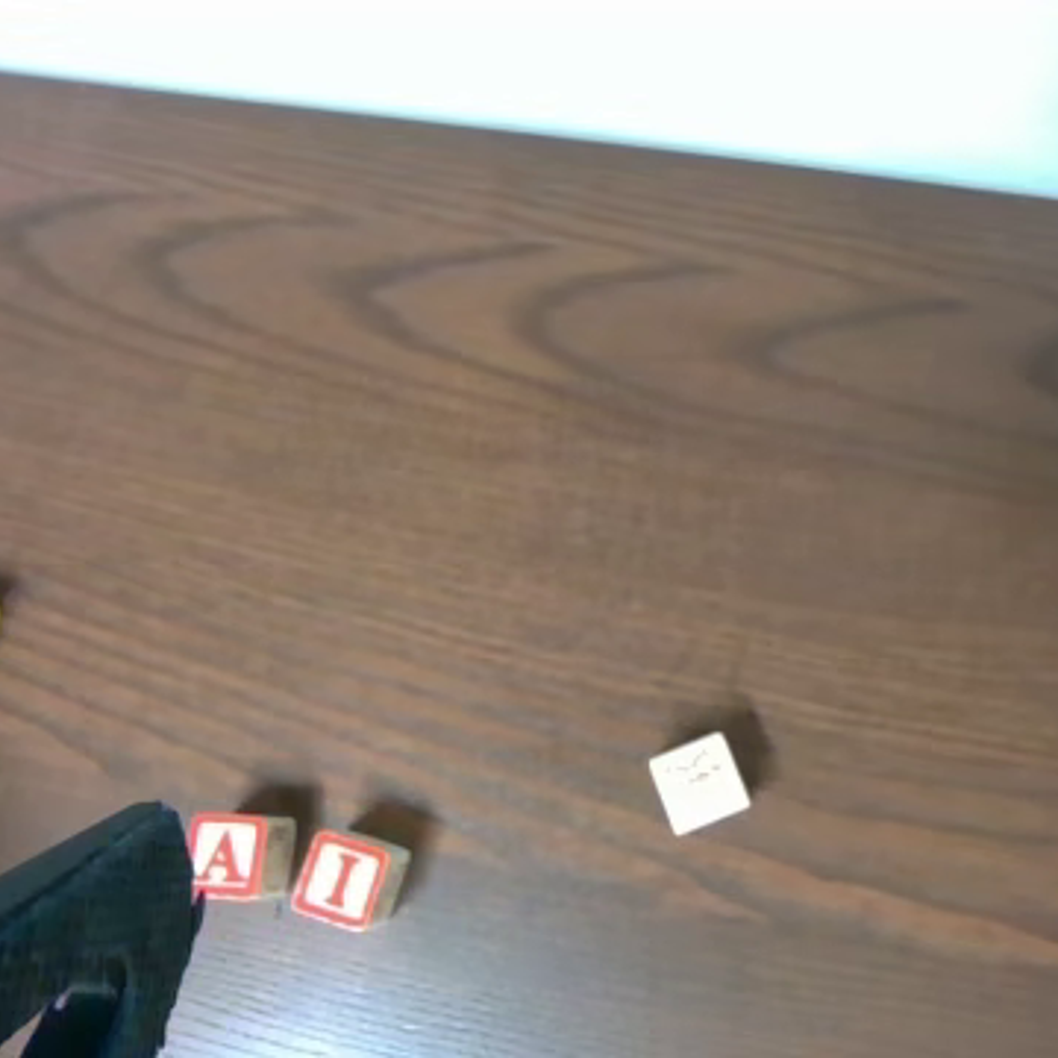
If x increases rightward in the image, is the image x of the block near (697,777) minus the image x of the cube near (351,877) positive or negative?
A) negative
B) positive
B) positive
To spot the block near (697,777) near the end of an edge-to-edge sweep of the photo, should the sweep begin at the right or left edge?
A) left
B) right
A) left
